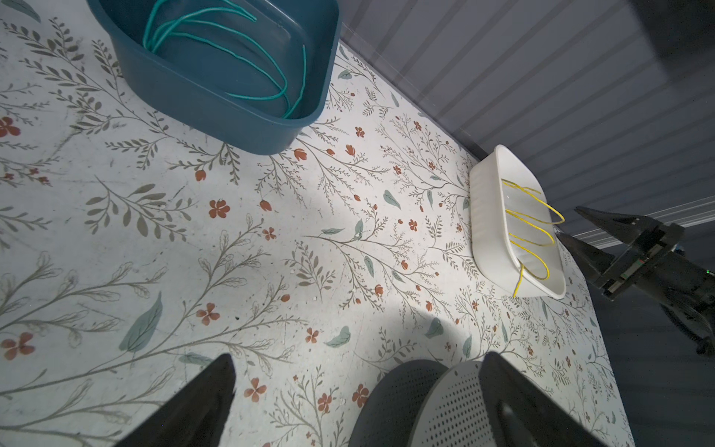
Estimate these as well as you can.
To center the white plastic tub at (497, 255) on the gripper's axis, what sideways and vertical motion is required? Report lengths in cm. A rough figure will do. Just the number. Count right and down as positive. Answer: [20, 11]
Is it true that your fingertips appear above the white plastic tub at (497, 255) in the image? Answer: no
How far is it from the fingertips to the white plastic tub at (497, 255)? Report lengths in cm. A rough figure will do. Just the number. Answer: 33
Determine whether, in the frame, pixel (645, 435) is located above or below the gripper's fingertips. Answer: below
